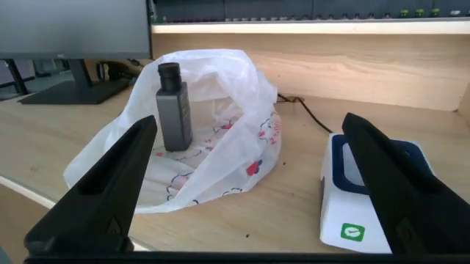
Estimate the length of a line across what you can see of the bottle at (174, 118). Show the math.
Real size: about 14.3 cm
Edges: (168, 63), (178, 150)
Apparent size = sqrt((178 - 168)^2 + (150 - 63)^2) = 88 px
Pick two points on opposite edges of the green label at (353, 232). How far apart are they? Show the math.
Real size: about 1.9 cm
Edges: (342, 230), (363, 234)
Apparent size = sqrt((363 - 342)^2 + (234 - 230)^2) = 21 px
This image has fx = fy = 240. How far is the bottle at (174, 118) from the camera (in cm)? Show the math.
Depth = focal length * real size / apparent size = 240 * 14.3 / 88 = 39.0 cm
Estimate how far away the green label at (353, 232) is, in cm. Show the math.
Depth = focal length * real size / apparent size = 240 * 1.9 / 21 = 21.7 cm
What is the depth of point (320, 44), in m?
0.56
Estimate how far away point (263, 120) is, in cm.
34.7
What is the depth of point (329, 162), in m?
0.27
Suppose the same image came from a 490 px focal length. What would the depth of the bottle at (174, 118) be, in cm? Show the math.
Depth = focal length * real size / apparent size = 490 * 14.3 / 88 = 79.6 cm
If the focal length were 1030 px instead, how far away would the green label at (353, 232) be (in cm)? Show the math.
Depth = focal length * real size / apparent size = 1030 * 1.9 / 21 = 93.2 cm
